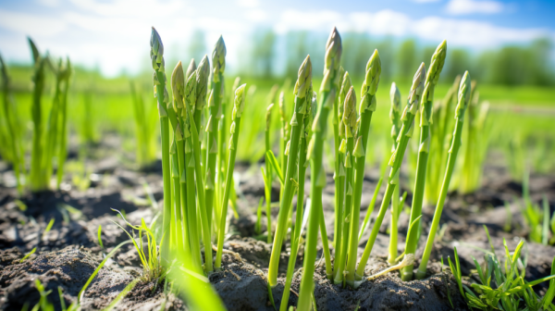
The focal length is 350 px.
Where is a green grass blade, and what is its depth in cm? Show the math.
Position in the image: (98, 269)
Opposite edges: (77, 300), (125, 241)
Span in the image = sqrt((125 - 77)^2 + (300 - 241)^2) = 76 px
Real span: about 6.2 cm
Distance from the camera = focal length * real span / span in the image = 350 * 6.2 / 76 = 28.6 cm
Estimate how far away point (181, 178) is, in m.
0.292
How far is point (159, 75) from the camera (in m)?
0.291
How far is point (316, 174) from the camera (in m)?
0.241
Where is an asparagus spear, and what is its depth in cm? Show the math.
Position in the image: (423, 152)
Opposite edges: (406, 279), (443, 41)
Span in the image = sqrt((443 - 406)^2 + (279 - 41)^2) = 241 px
Real span: about 21.2 cm
Distance from the camera = focal length * real span / span in the image = 350 * 21.2 / 241 = 30.8 cm
